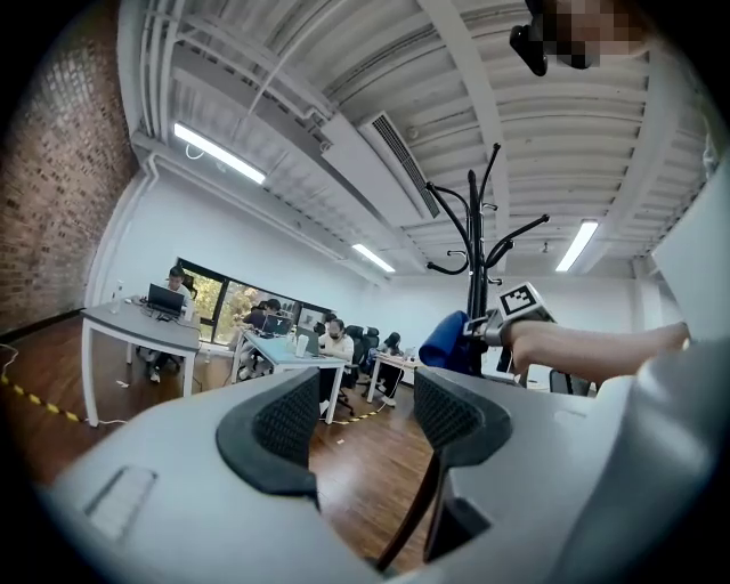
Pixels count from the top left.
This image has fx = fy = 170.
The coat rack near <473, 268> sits 0.39 metres from the camera.
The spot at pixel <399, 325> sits 3.96 metres from the camera.
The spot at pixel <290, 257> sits 3.35 metres from the camera.
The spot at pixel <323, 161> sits 1.63 metres from the camera.
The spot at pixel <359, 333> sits 2.36 metres from the camera.
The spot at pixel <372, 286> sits 4.91 metres from the camera.
